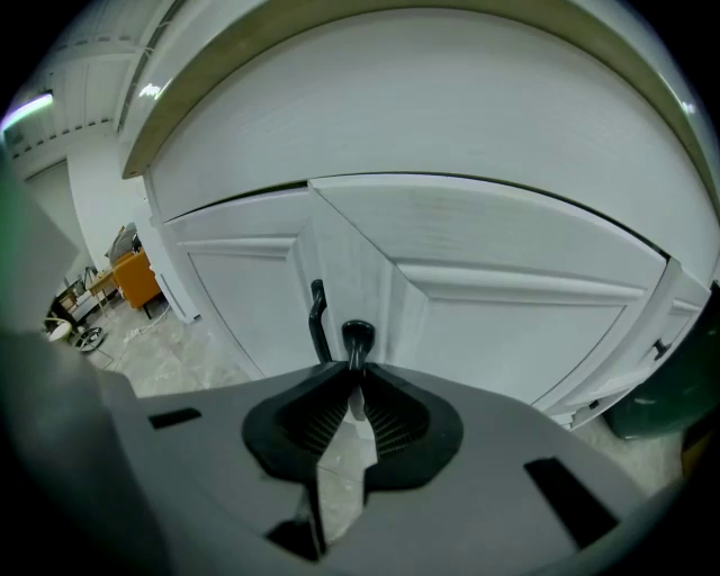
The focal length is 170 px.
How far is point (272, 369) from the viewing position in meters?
0.29

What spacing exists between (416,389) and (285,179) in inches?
5.11

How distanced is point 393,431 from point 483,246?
0.12 meters

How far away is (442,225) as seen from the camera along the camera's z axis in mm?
88

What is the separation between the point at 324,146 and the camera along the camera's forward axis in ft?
0.23

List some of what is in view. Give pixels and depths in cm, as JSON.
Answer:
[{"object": "white sink cabinet", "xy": [506, 327], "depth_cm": 9.9}]

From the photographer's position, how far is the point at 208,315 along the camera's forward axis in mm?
249

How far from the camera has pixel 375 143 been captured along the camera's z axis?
0.06 metres

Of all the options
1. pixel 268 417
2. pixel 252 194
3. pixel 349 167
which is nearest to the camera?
pixel 268 417

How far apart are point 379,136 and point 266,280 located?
138mm

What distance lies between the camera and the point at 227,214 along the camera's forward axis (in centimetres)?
11.1

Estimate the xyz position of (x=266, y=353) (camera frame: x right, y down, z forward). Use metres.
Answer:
(-0.156, 0.120, 0.250)

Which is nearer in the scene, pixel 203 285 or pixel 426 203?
pixel 426 203

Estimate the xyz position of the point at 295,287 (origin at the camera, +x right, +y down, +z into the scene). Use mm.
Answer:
(-53, 4, 134)

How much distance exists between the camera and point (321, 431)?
0.07 meters

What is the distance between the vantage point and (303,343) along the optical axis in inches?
7.23

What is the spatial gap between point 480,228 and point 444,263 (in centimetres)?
3.0

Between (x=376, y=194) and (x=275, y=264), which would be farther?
(x=275, y=264)
